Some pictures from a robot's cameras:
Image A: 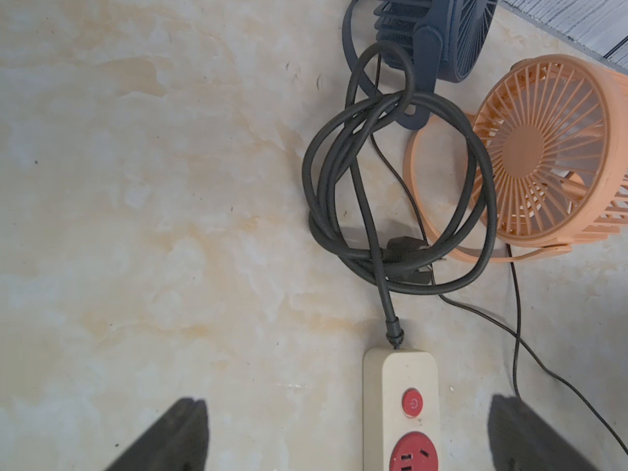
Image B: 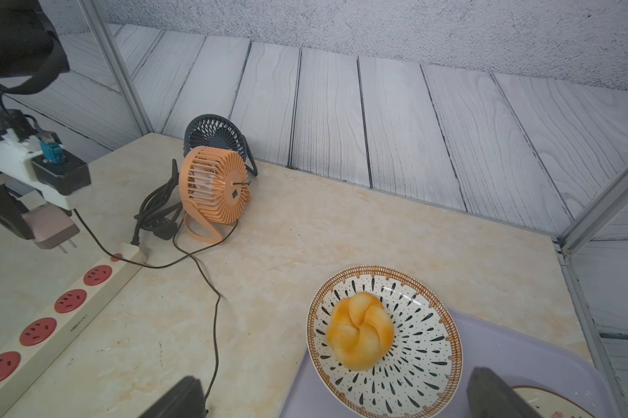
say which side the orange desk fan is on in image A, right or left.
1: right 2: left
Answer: 1
